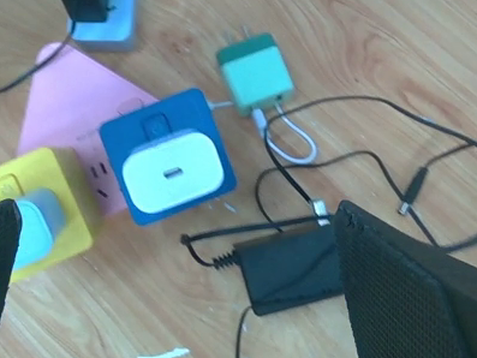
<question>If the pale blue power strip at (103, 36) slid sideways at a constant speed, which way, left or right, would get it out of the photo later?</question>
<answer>right</answer>
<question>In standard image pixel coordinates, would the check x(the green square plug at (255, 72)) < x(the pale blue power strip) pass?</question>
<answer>no</answer>
